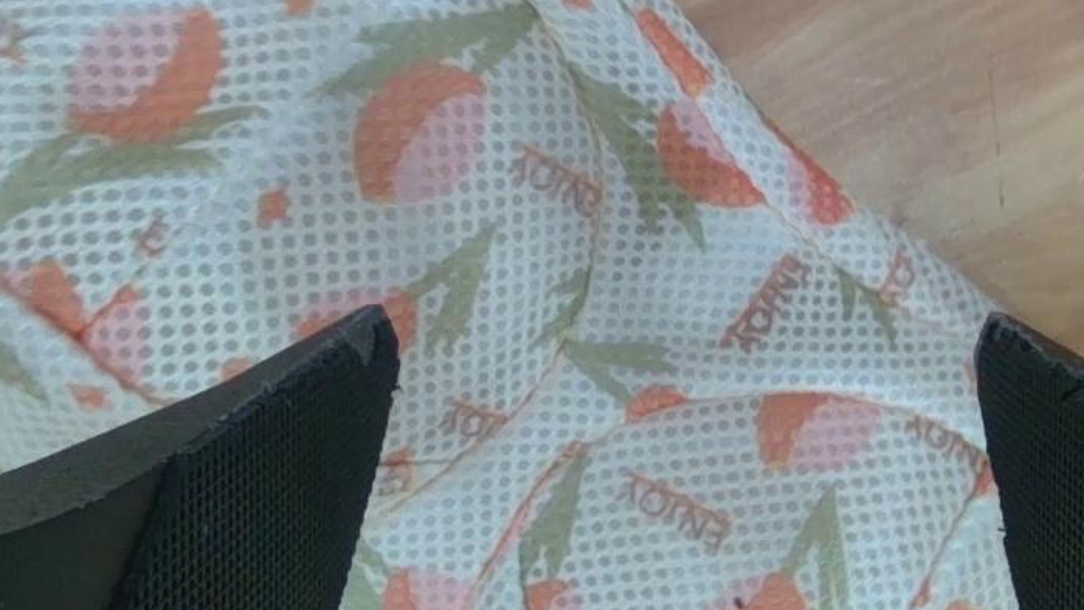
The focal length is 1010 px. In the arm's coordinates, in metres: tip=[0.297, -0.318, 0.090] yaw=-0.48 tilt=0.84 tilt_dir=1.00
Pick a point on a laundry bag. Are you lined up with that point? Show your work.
Laundry bag: at (248, 70)
Where the gripper would land if lowered straight down: (656, 296)
Error right in the image ~ -0.073 m
Error up in the image ~ 0.043 m
Image right, in the arm's axes = (cos(yaw), sin(yaw)) = (cos(-0.48), sin(-0.48)) = (0.887, -0.462)
Image up, in the arm's axes = (-sin(yaw), cos(yaw)) = (0.462, 0.887)
Move = error right * image right + error up * image up = -0.073 * (0.887, -0.462) + 0.043 * (0.462, 0.887) = (-0.045, 0.072) m
New position = tip + move = (0.297, -0.318) + (-0.045, 0.072) = (0.252, -0.246) m
Length of the move = sqrt((-0.045)**2 + 0.072**2) = 0.085 m
Lined up (within 0.02 m)? 0.085 >= 0.02, so no
